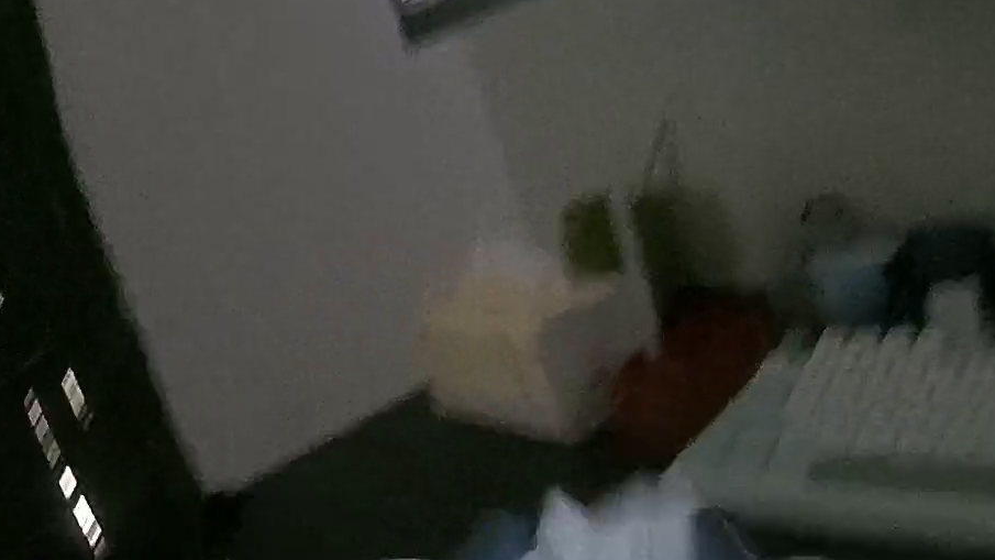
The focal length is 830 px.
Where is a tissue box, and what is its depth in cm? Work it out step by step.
Position in the image: (523, 354)
Edges: (539, 278), (539, 437)
Size in pixels = 437 - 278 = 159 px
Real size ≈ 9.6 cm
Distance from the camera = focal length · real size / size in pixels = 830 · 9.6 / 159 = 50.1 cm
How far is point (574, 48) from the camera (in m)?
0.707
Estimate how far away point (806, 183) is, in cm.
61.1
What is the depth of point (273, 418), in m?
1.098
